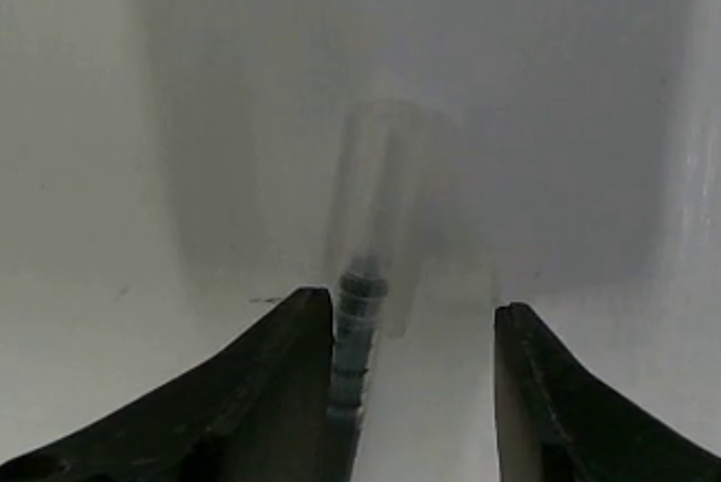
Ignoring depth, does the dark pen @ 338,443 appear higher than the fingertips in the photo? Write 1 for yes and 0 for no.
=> 0
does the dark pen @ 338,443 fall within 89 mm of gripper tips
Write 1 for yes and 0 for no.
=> 1
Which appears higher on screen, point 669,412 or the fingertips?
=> the fingertips
